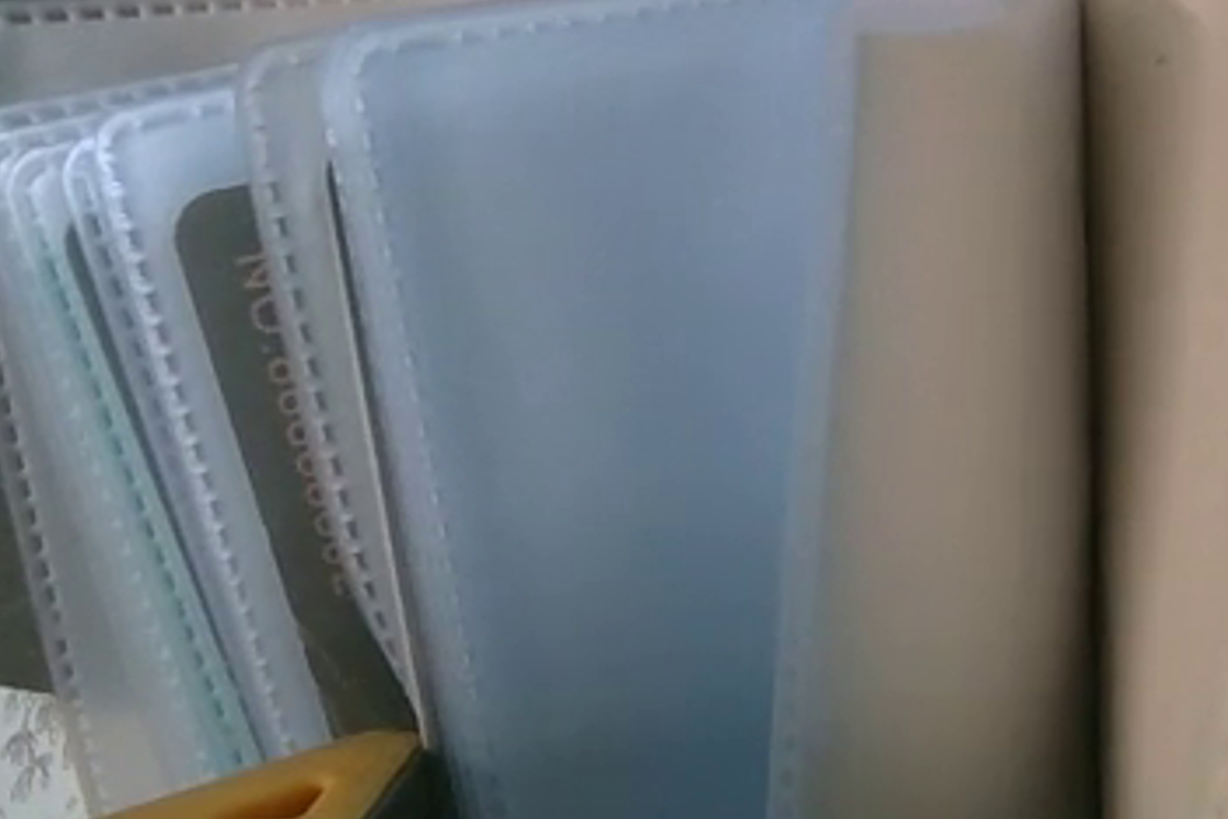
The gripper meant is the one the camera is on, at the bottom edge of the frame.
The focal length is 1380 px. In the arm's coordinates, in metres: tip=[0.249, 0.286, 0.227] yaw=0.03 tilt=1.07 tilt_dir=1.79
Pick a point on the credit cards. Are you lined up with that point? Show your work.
Credit cards: at (236, 407)
Going straight down, the gripper lands at: (810, 800)
Gap right in the picture ≈ -0.029 m
Gap up in the picture ≈ 0.020 m
Picture right, in the arm's axes = (cos(yaw), sin(yaw)) = (cos(0.03), sin(0.03)) = (1.000, 0.030)
Picture up, in the arm's axes = (-sin(yaw), cos(yaw)) = (-0.030, 1.000)
Move = gap right * picture right + gap up * picture up = -0.029 * (1.000, 0.030) + 0.020 * (-0.030, 1.000) = (-0.030, 0.019) m
Goal = tip + move = (0.249, 0.286) + (-0.030, 0.019) = (0.219, 0.305) m
Length of the move = sqrt((-0.030)^2 + 0.019^2) = 0.036 m
Lined up (within 0.02 m)? 0.036 >= 0.02, so no
